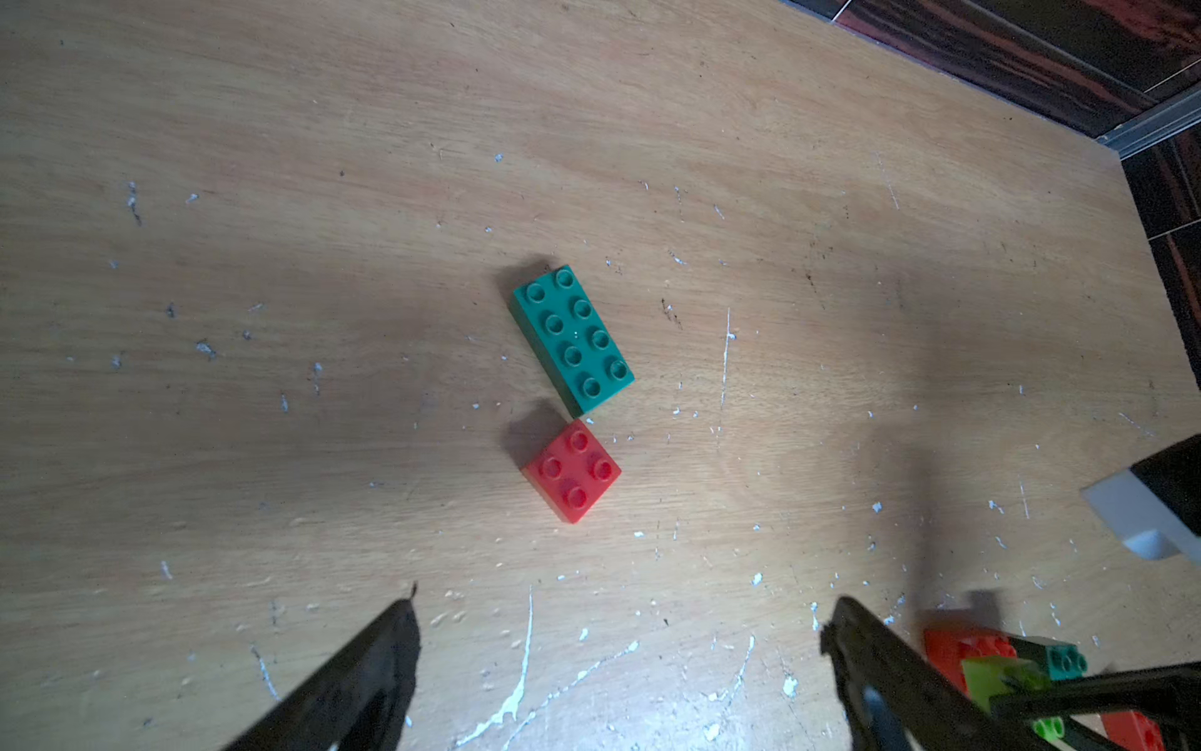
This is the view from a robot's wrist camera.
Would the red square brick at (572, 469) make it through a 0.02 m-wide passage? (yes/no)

no

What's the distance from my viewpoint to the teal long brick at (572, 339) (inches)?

8.0 in

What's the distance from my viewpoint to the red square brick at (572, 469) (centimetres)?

19.0 cm

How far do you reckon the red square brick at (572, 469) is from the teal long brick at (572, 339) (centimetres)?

5.8 cm

